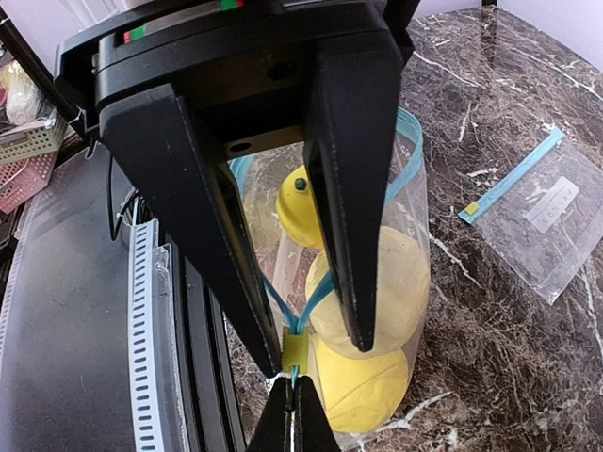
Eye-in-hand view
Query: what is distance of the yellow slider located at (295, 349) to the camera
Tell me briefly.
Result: In this image, the depth of the yellow slider located at (295, 349) is roughly 0.089 m.
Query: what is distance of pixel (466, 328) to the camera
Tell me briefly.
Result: In this image, the depth of pixel (466, 328) is roughly 0.240 m.
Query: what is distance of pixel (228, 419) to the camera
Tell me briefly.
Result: In this image, the depth of pixel (228, 419) is roughly 0.255 m.
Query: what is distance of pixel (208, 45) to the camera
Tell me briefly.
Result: In this image, the depth of pixel (208, 45) is roughly 0.060 m.
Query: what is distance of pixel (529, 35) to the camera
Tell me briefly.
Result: In this image, the depth of pixel (529, 35) is roughly 0.435 m.
